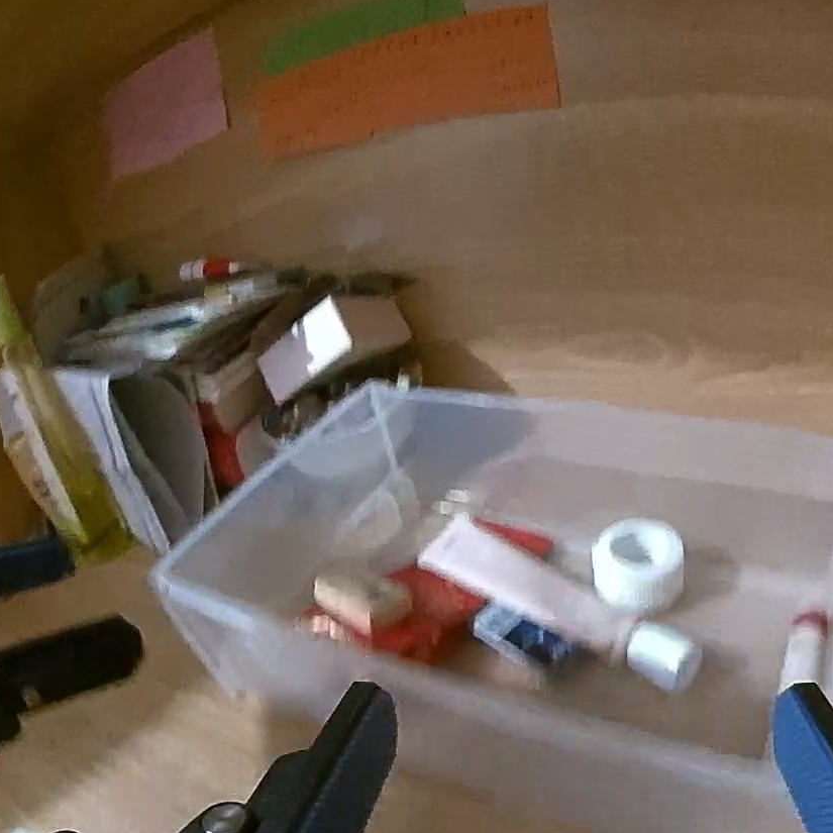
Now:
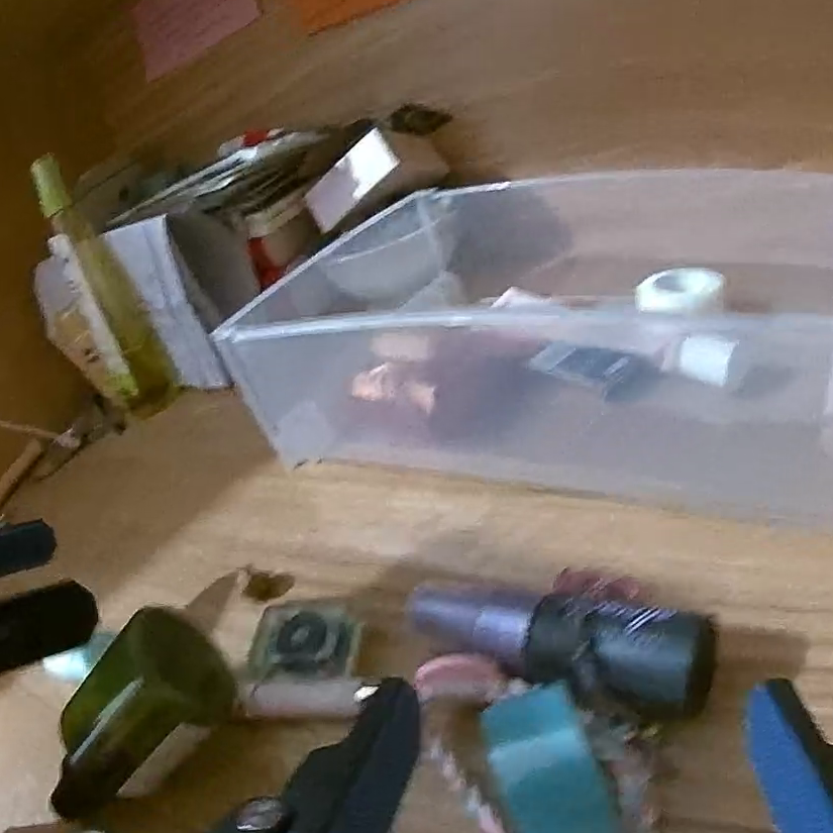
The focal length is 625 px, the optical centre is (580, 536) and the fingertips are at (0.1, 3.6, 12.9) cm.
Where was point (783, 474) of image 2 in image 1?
[719, 796]
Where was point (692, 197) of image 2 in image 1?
[662, 442]
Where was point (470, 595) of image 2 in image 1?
out of view
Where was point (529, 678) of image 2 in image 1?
out of view
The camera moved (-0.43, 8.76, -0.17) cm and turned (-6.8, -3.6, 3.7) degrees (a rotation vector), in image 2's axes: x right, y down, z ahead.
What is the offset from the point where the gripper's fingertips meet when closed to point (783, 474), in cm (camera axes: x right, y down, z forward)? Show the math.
Same point in image 1: (719, 796)
Lens distortion: too large to triangulate
Estimated depth ~ 18.0 cm
Right of the camera ~ 6.1 cm
Down from the camera ~ -1.9 cm
Offset = (right, down, depth) - fingertips = (6.1, -1.9, 18.0) - (0.1, 3.6, 12.9) = (6.0, -5.5, 5.1) cm
Between the fingers? no
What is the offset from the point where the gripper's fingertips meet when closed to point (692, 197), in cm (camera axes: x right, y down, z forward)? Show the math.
Same point in image 1: (662, 442)
Lens distortion: too large to triangulate
Estimated depth ~ 26.6 cm
Right of the camera ~ 5.4 cm
Down from the camera ~ -16.4 cm
Offset = (right, down, depth) - fingertips = (5.4, -16.4, 26.6) - (0.1, 3.6, 12.9) = (5.3, -20.0, 13.7) cm
Between the fingers? no
